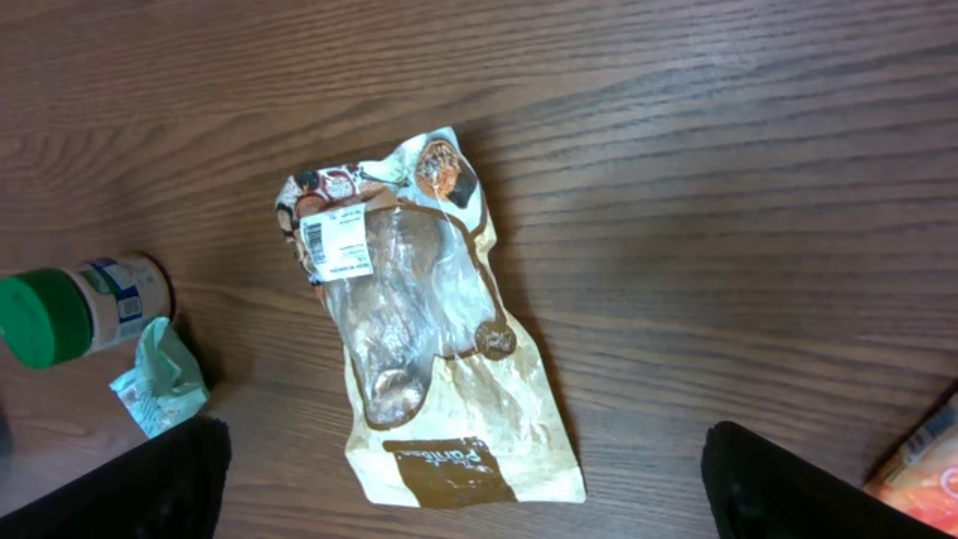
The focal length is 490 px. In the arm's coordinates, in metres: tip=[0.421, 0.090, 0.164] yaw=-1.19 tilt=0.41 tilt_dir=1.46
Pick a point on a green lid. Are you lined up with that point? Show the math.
Green lid: at (45, 313)
Going straight down, the gripper lands at: (597, 262)
Error right in the image ≈ -0.332 m
Error up in the image ≈ -0.045 m
Image right, in the arm's axes = (cos(yaw), sin(yaw)) = (cos(-1.19), sin(-1.19)) = (0.372, -0.928)
Image up, in the arm's axes = (-sin(yaw), cos(yaw)) = (0.928, 0.372)
Move = error right * image right + error up * image up = -0.332 * (0.372, -0.928) + (-0.045) * (0.928, 0.372) = (-0.165, 0.291) m
New position = tip + move = (0.421, 0.090) + (-0.165, 0.291) = (0.256, 0.381) m
Length of the move = sqrt((-0.165)^2 + 0.291^2) = 0.335 m
Lined up (within 0.02 m)? 0.335 >= 0.02, so no
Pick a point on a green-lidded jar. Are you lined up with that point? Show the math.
Green-lidded jar: at (81, 309)
Going straight down, the gripper lands at: (597, 262)
Error right in the image ≈ -0.328 m
Error up in the image ≈ -0.047 m
Image right, in the arm's axes = (cos(yaw), sin(yaw)) = (cos(-1.19), sin(-1.19)) = (0.372, -0.928)
Image up, in the arm's axes = (-sin(yaw), cos(yaw)) = (0.928, 0.372)
Move = error right * image right + error up * image up = -0.328 * (0.372, -0.928) + (-0.047) * (0.928, 0.372) = (-0.166, 0.287) m
New position = tip + move = (0.421, 0.090) + (-0.166, 0.287) = (0.255, 0.377) m
Length of the move = sqrt((-0.166)^2 + 0.287^2) = 0.332 m
Lined up (within 0.02 m)? 0.332 >= 0.02, so no
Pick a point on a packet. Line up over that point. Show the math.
Packet: at (457, 443)
Going straight down, the gripper lands at: (597, 262)
Error right in the image ≈ -0.068 m
Error up in the image ≈ -0.106 m
Image right, in the arm's axes = (cos(yaw), sin(yaw)) = (cos(-1.19), sin(-1.19)) = (0.372, -0.928)
Image up, in the arm's axes = (-sin(yaw), cos(yaw)) = (0.928, 0.372)
Move = error right * image right + error up * image up = -0.068 * (0.372, -0.928) + (-0.106) * (0.928, 0.372) = (-0.124, 0.024) m
New position = tip + move = (0.421, 0.090) + (-0.124, 0.024) = (0.297, 0.114) m
Length of the move = sqrt((-0.124)^2 + 0.024^2) = 0.126 m
Lined up already (within 0.02 m)? 0.126 >= 0.02, so no
